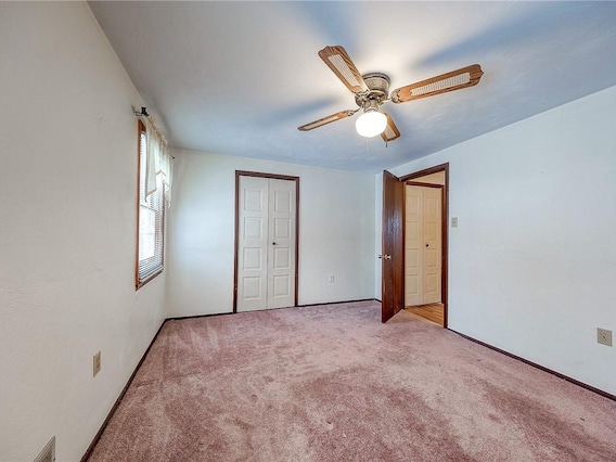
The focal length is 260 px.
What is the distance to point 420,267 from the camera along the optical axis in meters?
4.36

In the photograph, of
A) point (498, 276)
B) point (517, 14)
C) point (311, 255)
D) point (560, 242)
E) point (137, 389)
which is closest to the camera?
point (517, 14)

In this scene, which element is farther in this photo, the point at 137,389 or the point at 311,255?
the point at 311,255

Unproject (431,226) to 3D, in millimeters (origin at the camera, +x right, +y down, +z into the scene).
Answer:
(2091, -84, 4461)

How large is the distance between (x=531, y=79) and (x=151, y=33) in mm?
2447

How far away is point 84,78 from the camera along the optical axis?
4.13ft

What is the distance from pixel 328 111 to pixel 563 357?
2.84m

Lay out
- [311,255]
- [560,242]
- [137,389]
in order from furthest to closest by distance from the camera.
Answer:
[311,255]
[560,242]
[137,389]

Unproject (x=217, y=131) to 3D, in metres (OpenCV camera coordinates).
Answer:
(-0.98, -1.07, 2.80)

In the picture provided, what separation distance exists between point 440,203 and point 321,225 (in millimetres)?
2137

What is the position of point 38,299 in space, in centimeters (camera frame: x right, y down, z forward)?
(-101, 26, 97)

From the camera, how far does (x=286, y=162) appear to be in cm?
397

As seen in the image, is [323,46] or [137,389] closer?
[323,46]

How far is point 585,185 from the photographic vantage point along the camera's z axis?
208 cm

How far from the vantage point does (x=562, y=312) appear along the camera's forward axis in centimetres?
219

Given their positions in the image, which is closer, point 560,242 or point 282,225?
point 560,242

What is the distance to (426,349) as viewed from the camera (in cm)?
262

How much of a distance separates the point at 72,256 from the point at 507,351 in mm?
3486

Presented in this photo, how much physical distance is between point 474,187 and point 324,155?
1.84 metres

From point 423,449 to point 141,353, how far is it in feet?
7.34

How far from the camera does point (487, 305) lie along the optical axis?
2.77 meters

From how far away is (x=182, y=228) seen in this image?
344 centimetres

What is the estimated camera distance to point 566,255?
2180 millimetres
